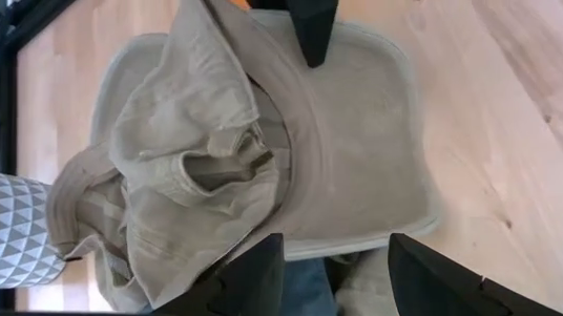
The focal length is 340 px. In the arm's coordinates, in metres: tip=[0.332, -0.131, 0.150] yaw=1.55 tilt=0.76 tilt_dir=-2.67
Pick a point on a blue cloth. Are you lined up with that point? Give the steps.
Blue cloth: at (308, 310)
Where the gripper would land, going straight down: (402, 277)
Gap right in the picture ~ -0.061 m
Gap up in the picture ~ -0.021 m
Picture right, in the arm's axes = (cos(yaw), sin(yaw)) = (cos(1.55), sin(1.55)) = (0.021, 1.000)
Picture up, in the arm's axes = (-sin(yaw), cos(yaw)) = (-1.000, 0.021)
Move = gap right * picture right + gap up * picture up = -0.061 * (0.021, 1.000) + (-0.021) * (-1.000, 0.021) = (0.020, -0.061) m
New position = tip + move = (0.332, -0.131) + (0.020, -0.061) = (0.352, -0.192) m
Distance to move = sqrt(0.020**2 + (-0.061)**2) = 0.064 m
Lined up (within 0.02 m)? 0.064 >= 0.02, so no
